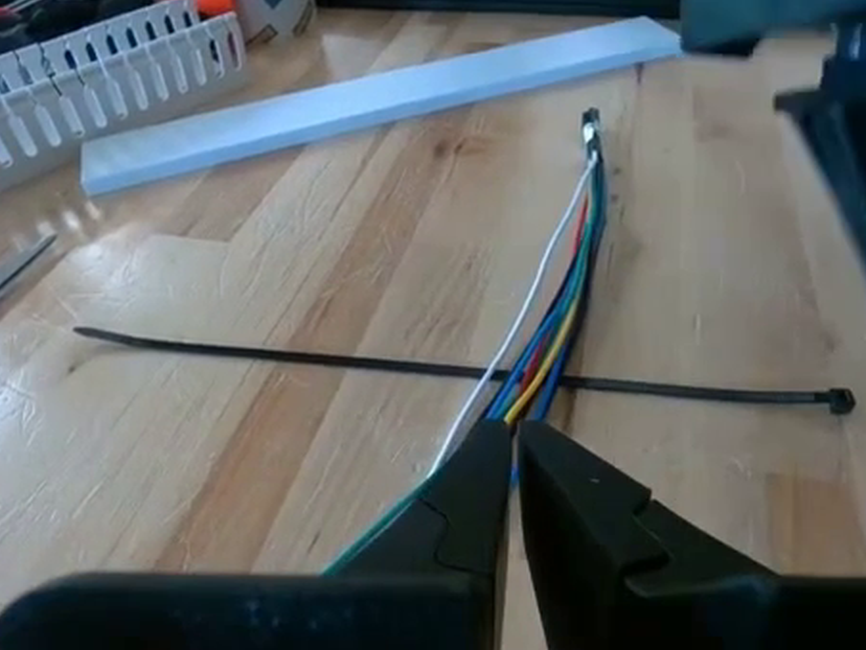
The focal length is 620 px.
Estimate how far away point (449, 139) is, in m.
0.363
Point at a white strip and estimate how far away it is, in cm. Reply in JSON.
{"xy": [181, 146], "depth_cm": 35.9}
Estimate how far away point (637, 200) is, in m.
0.309
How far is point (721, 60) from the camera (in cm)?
42.1
